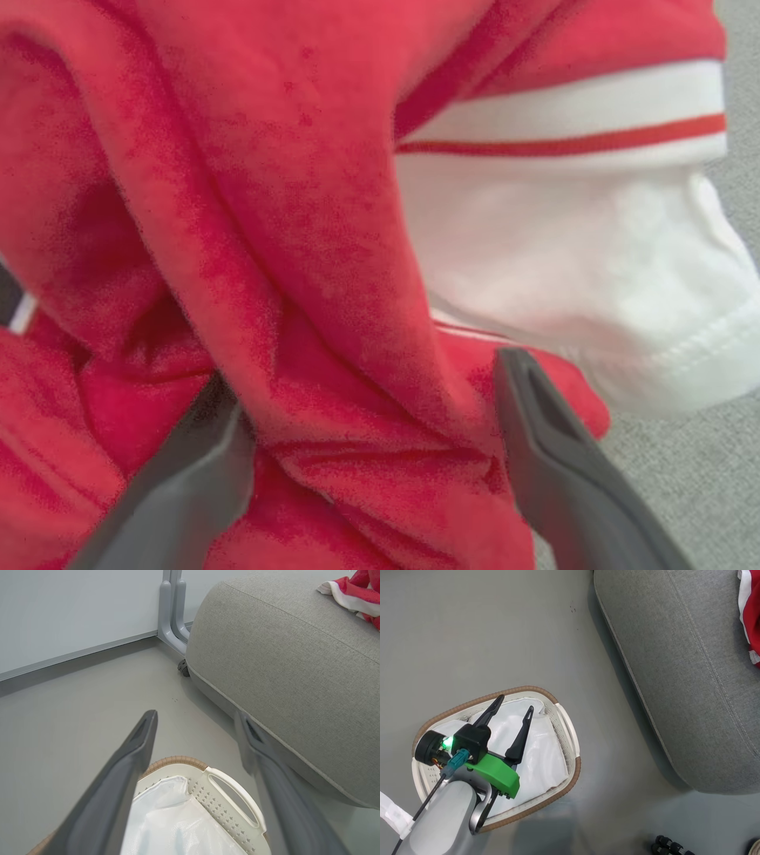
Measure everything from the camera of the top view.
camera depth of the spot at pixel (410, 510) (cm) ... 10
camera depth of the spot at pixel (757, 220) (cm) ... 28
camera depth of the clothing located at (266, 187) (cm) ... 7
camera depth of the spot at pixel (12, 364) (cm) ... 9
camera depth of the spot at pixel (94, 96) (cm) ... 7
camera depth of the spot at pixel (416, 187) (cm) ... 11
